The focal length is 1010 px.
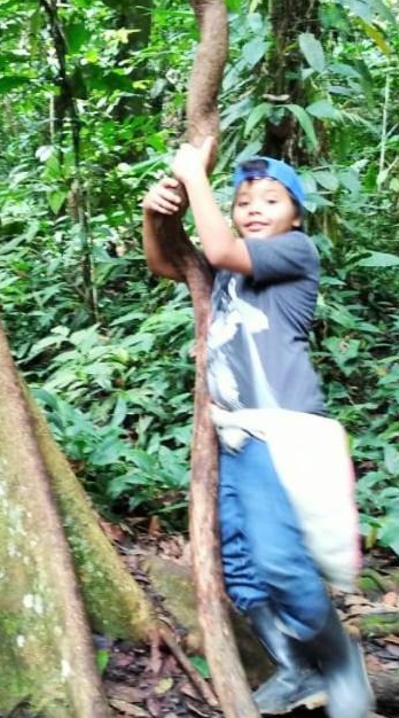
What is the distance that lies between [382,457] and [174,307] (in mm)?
1580

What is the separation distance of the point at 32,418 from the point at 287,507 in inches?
35.8

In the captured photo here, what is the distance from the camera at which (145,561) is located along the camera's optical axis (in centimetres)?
398

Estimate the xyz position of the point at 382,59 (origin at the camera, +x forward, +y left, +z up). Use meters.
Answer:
(9.11, -1.64, 2.70)

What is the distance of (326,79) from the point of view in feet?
19.0

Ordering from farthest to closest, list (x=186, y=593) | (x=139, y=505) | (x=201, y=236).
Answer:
1. (x=139, y=505)
2. (x=186, y=593)
3. (x=201, y=236)

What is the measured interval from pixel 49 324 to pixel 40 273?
28.3 inches

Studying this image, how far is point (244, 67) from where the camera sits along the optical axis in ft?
17.4

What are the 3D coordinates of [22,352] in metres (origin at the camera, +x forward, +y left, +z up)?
(6.38, 1.13, 0.04)

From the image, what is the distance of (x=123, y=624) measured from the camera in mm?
3511

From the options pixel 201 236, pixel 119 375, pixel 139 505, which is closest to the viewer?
pixel 201 236

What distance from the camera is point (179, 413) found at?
5.40 m

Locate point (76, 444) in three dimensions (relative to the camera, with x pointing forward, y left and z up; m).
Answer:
(4.77, 0.58, -0.40)

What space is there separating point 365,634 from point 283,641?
37.4 inches

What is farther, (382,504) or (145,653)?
(382,504)

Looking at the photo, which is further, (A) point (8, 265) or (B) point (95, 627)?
(A) point (8, 265)

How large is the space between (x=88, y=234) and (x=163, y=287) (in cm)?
60

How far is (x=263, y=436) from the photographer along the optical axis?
3094 millimetres

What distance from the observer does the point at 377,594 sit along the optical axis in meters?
4.50

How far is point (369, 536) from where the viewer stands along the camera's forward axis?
4804 mm

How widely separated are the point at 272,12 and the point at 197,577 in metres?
3.38

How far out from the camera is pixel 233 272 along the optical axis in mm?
3181

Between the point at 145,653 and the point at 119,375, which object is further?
the point at 119,375
